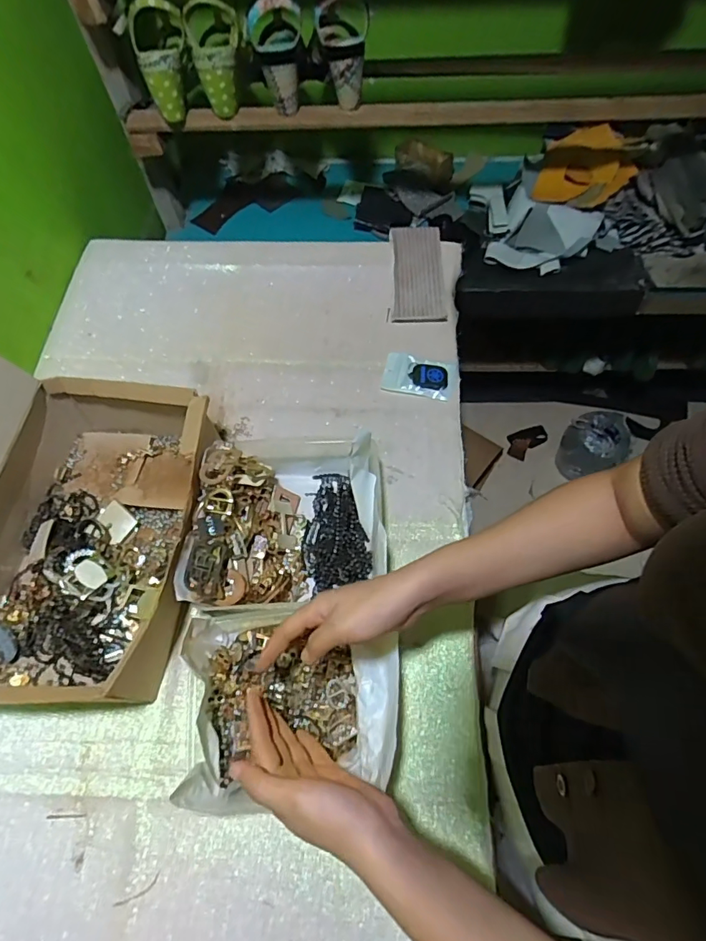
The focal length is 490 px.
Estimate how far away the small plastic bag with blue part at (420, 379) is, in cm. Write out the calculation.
Endpoints: (383, 371), (459, 384)
Real span: about 10.8 cm
Span in the image = sqrt((459 - 383)^2 + (384 - 371)^2) = 77 px
Depth = focal length * real span / span in the image = 490 * 10.8 / 77 = 68.7 cm
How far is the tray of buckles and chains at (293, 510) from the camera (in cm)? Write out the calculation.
Endpoints: (177, 560), (387, 560)
Real span: about 23.7 cm
Span in the image = 387 - 177 = 210 px
Depth = focal length * real span / span in the image = 490 * 23.7 / 210 = 55.3 cm
